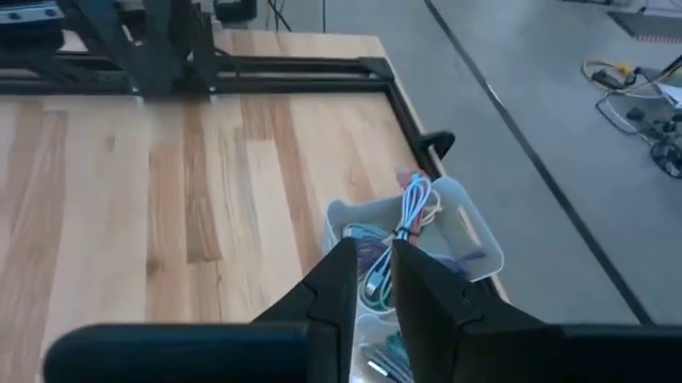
Guess how far the white bin at (458, 239) is from the lens. [millimetres] Leave out the unit. -> 473
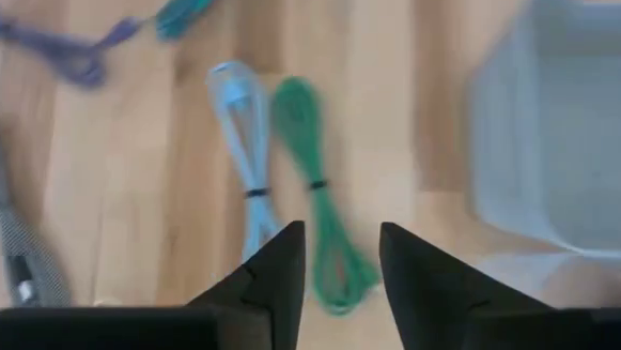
Guess how far the spot at pixel (238, 19) is from the lens. [millimetres] Leave out the unit. -> 257
